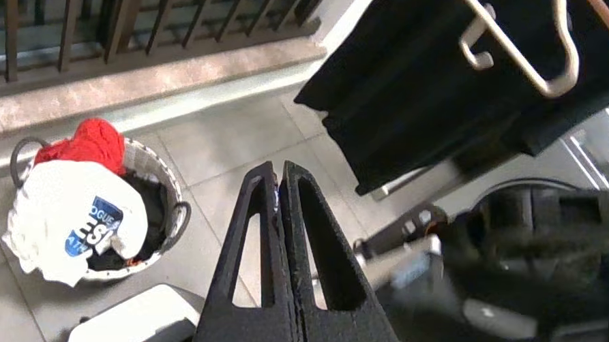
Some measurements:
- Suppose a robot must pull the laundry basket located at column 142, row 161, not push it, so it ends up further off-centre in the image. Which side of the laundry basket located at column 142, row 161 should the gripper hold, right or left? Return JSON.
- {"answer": "left"}
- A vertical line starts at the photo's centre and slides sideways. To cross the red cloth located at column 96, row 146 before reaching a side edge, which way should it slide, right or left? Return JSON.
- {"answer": "left"}
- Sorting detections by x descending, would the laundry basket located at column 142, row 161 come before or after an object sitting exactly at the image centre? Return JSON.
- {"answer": "after"}
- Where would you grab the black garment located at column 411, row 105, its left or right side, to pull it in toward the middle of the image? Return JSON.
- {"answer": "left"}
